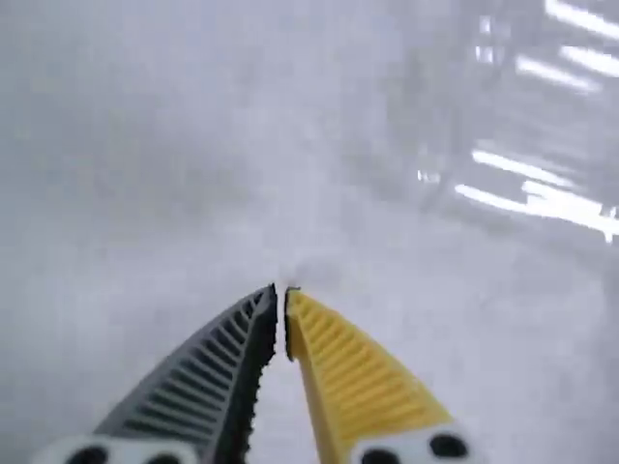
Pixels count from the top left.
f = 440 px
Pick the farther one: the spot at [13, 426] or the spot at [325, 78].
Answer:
The spot at [13, 426].
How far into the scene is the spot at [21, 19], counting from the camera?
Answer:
Approximately 6.1 inches.
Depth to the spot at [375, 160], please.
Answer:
Approximately 6.6 inches.
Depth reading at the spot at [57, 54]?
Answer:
Approximately 6.2 inches.
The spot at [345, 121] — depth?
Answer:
Approximately 6.4 inches.
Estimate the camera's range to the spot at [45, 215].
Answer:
Approximately 6.7 inches.
